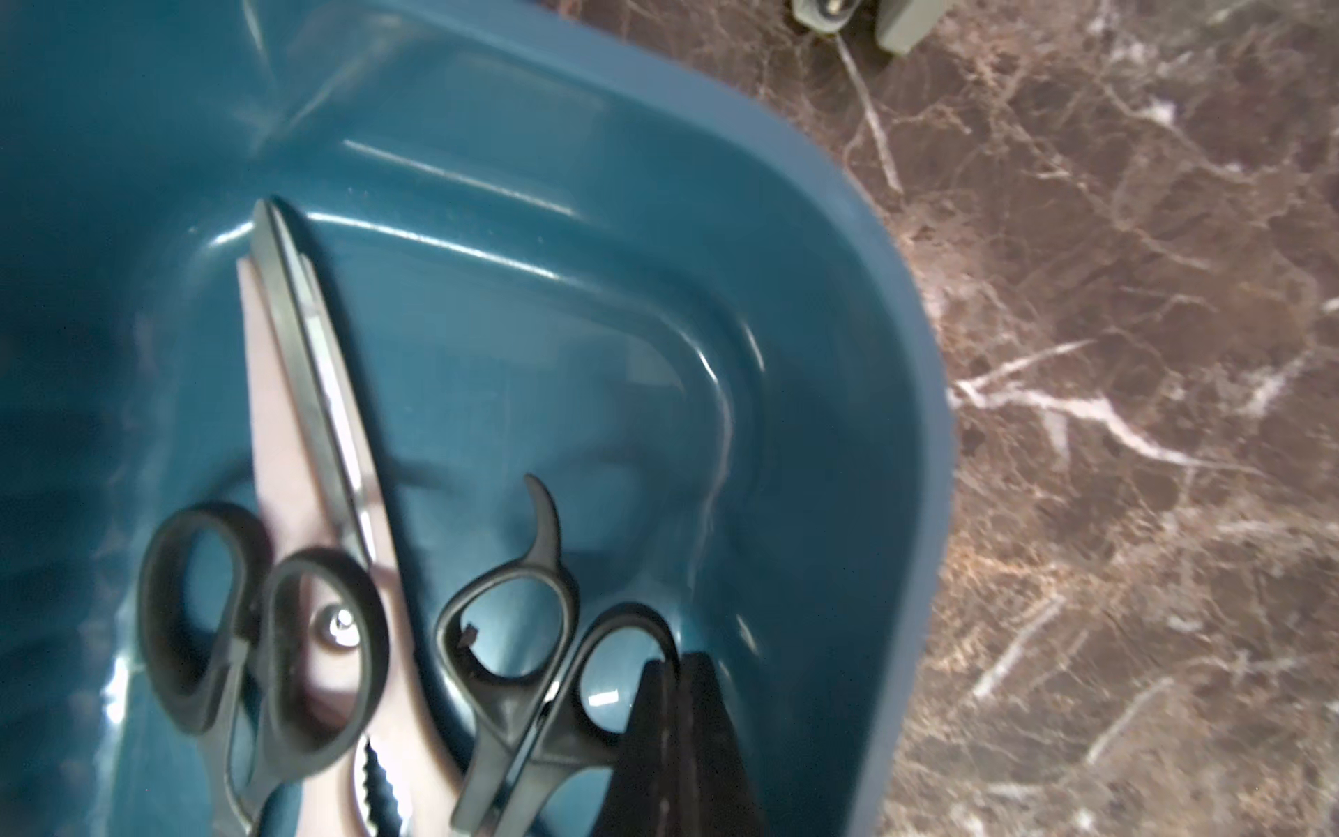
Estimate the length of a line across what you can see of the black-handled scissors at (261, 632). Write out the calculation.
Real size ≈ 6.0 cm
Edge pixels: (208, 503), (319, 771)
Size in the image = √((319 - 208)² + (771 - 503)²) = 290 px
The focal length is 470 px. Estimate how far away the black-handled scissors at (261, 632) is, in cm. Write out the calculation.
Distance = focal length · real size / size in the image = 470 · 6.0 / 290 = 9.7 cm
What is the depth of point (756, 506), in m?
0.117
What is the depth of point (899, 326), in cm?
6.3
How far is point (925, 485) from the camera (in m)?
0.066
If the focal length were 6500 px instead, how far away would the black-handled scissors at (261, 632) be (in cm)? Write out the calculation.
Distance = focal length · real size / size in the image = 6500 · 6.0 / 290 = 134.5 cm
